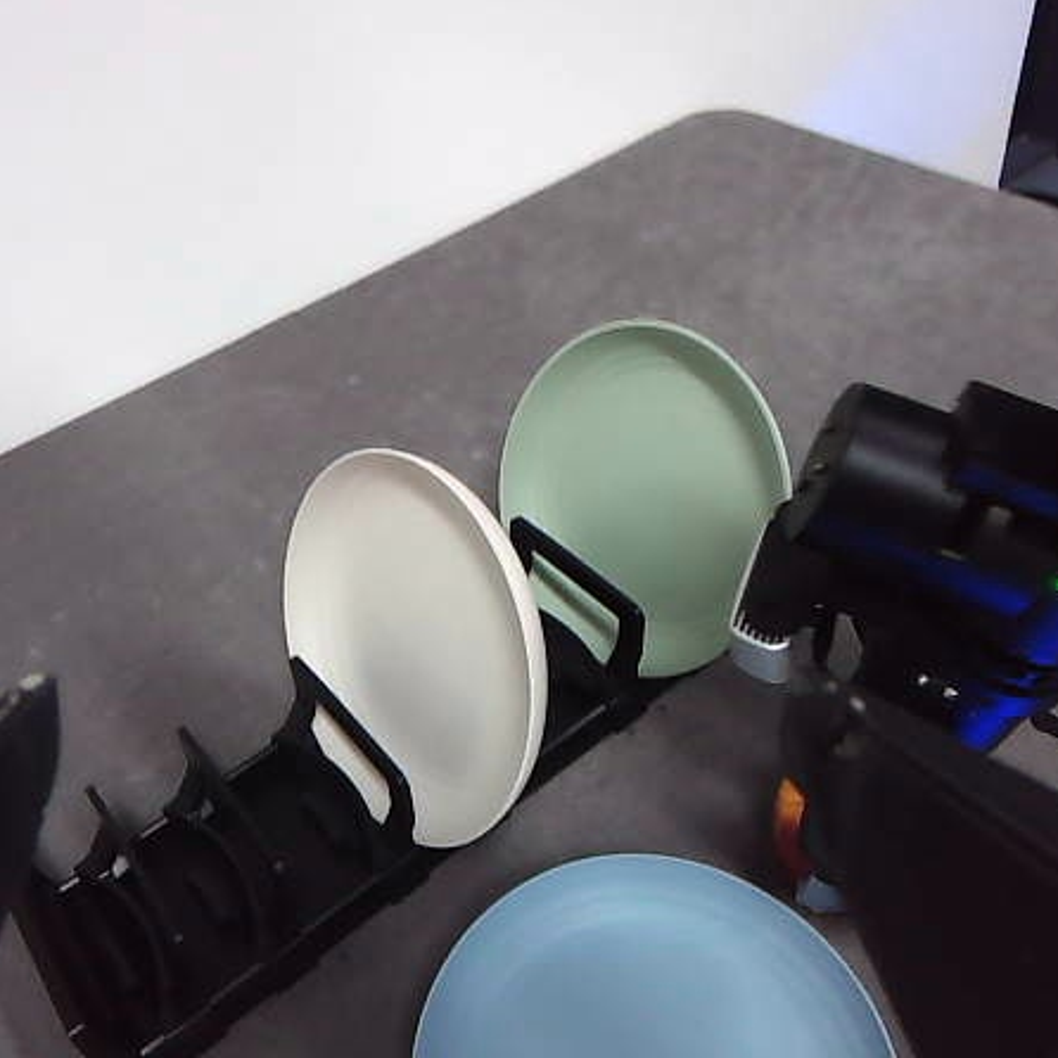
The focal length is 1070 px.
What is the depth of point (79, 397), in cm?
89.8
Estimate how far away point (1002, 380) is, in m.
0.787
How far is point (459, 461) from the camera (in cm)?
79.7
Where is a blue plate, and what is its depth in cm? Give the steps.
Location: (617, 957)
Edges: (451, 955), (836, 955)
Span in pixels = 836 − 451 = 385 px
Real span ≈ 17.1 cm
Distance = focal length × real span ÷ span in pixels = 1070 × 17.1 ÷ 385 = 47.5 cm
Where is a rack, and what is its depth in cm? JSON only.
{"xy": [186, 916], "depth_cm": 54.5}
